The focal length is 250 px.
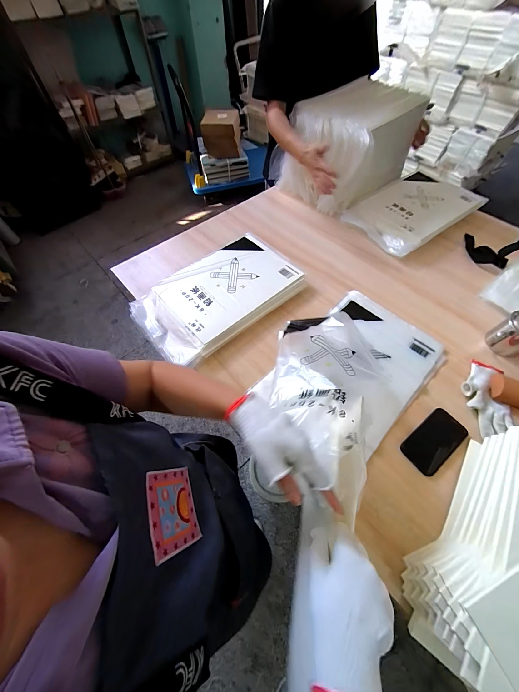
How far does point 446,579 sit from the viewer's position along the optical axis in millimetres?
360

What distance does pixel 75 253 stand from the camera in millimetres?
1991

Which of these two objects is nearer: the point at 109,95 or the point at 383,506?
the point at 383,506

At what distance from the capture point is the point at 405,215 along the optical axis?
86.5 cm

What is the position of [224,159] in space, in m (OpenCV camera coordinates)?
(-0.280, -1.478, 2.023)

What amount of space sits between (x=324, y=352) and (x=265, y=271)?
1.235ft

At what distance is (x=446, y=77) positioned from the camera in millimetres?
1604

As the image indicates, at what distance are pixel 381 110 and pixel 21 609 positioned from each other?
1.243 meters

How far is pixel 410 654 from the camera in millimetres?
933

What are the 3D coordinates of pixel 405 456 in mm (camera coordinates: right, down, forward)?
(310, 234, 541)

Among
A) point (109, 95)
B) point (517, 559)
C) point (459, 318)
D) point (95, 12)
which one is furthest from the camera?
point (109, 95)

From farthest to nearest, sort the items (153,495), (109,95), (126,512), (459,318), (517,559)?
(109,95) > (459,318) > (517,559) > (153,495) > (126,512)

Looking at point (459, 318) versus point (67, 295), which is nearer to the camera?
point (459, 318)

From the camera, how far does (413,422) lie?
0.572m

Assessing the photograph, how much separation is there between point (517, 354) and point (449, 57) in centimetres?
204.4

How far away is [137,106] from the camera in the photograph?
2.042 metres

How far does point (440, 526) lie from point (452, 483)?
3.47 inches

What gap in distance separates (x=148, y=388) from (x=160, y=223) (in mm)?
2055

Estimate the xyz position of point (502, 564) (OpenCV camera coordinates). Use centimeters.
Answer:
(32.3, 29.0, 33.8)

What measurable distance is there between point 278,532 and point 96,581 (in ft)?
3.896

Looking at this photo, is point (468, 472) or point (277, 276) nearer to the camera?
point (468, 472)

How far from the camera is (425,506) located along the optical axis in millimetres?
496

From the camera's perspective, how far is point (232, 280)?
75.5cm
